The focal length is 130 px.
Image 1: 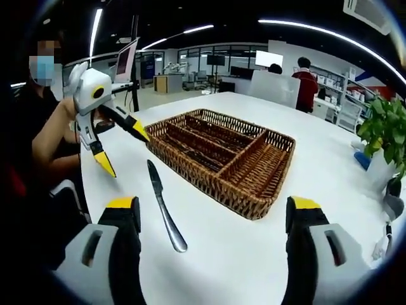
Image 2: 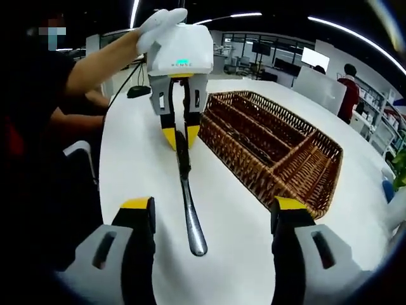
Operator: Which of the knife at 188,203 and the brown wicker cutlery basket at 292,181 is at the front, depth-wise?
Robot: The knife.
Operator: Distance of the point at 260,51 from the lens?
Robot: Approximately 2913 millimeters.
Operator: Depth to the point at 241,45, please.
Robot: Approximately 4399 millimeters.
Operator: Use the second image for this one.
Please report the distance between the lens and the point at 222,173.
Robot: Approximately 207 millimeters.
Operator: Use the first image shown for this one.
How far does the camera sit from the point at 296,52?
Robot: Approximately 3004 millimeters.
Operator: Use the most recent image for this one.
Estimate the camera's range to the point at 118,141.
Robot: Approximately 242 millimeters.
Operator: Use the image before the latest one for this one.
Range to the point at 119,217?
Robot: Approximately 65 millimeters.
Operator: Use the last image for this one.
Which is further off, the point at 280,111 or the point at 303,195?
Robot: The point at 280,111.
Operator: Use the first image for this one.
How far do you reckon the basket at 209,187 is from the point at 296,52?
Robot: Approximately 5019 millimeters.
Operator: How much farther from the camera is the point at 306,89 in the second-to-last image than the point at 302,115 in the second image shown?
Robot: 1014 millimeters.
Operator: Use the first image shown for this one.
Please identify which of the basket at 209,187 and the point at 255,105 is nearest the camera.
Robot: The basket at 209,187.
